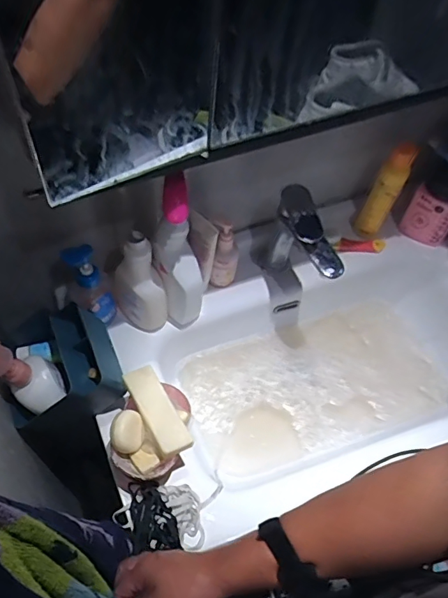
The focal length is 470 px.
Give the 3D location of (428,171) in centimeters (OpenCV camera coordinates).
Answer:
(34.1, -20.1, 93.8)

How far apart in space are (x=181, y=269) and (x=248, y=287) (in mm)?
210

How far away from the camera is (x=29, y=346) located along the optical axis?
75.2 cm

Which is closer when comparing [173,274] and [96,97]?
[96,97]

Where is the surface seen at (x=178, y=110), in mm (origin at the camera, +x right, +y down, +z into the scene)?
(-52, -190, 553)

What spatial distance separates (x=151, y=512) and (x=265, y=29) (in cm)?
57.1

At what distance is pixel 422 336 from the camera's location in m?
0.977

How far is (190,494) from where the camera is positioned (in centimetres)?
65.2

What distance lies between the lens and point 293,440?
84.0 centimetres

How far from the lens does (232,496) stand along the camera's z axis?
0.681m

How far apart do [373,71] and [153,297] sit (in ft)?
2.224

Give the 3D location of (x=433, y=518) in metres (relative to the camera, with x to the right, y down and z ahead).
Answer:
(0.171, 0.179, 0.381)

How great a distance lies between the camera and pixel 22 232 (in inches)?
28.51

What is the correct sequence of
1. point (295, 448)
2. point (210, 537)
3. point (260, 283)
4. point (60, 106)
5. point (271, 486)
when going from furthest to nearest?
point (260, 283), point (295, 448), point (271, 486), point (210, 537), point (60, 106)

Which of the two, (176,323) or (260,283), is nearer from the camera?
(176,323)

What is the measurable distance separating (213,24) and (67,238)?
392mm

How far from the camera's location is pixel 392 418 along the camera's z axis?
88.5 cm

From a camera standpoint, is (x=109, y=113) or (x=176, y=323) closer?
(x=109, y=113)

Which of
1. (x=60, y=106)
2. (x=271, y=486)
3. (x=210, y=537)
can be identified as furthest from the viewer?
(x=271, y=486)

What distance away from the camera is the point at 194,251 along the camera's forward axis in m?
0.813

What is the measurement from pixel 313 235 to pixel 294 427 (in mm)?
329

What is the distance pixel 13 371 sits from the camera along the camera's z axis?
625mm

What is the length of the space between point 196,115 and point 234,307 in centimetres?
43.1
